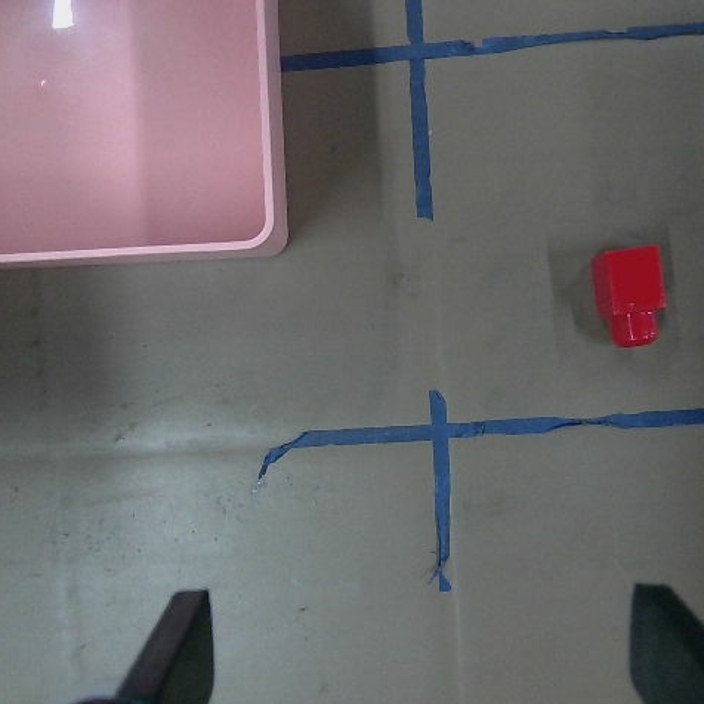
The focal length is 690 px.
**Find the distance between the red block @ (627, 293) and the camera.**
It's 39.7 cm away.

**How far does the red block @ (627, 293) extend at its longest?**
I'd guess 5.6 cm.

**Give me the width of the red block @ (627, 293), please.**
4.0 cm, roughly.

